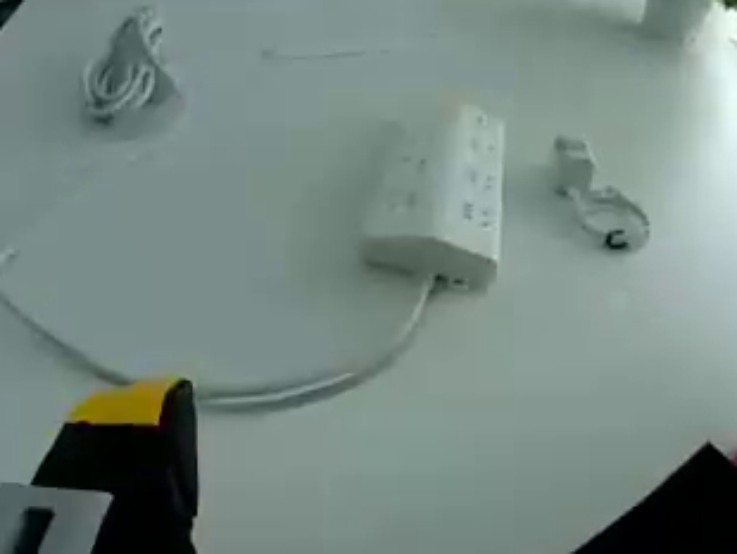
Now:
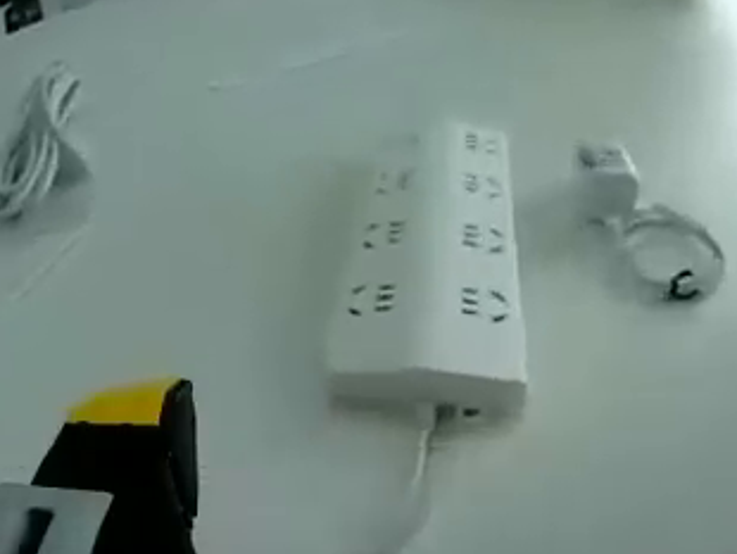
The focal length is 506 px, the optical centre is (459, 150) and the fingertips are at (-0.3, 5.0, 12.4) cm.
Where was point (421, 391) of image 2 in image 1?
[428, 261]
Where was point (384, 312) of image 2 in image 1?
[409, 207]
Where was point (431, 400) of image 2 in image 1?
[432, 270]
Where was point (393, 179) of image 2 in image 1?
[420, 134]
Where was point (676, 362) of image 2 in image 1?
[603, 284]
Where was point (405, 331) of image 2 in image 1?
[422, 219]
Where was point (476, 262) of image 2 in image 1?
[474, 190]
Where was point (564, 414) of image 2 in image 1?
[519, 300]
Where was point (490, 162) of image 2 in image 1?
[491, 137]
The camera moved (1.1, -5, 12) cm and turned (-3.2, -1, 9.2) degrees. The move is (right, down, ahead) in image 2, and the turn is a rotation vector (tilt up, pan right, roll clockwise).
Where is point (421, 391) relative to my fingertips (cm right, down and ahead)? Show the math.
Same point in image 1: (428, 261)
Lens distortion: too large to triangulate
Depth by eye ≈ 19.7 cm
Right of the camera ≈ -1.6 cm
Down from the camera ≈ 10.2 cm
From the fingertips = (right, down, depth) − fingertips = (-1.6, 10.2, 19.7) − (-0.3, 5.0, 12.4) = (-1.3, 5.2, 7.3) cm
Is that point where the fingertips would close? no
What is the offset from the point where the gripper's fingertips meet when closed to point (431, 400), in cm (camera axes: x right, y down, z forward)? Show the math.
Same point in image 1: (432, 270)
Lens distortion: too large to triangulate
Depth by eye ≈ 20.0 cm
Right of the camera ≈ -1.2 cm
Down from the camera ≈ 10.8 cm
From the fingertips = (right, down, depth) − fingertips = (-1.2, 10.8, 20.0) − (-0.3, 5.0, 12.4) = (-0.9, 5.8, 7.6) cm
Is that point where the fingertips would close? no
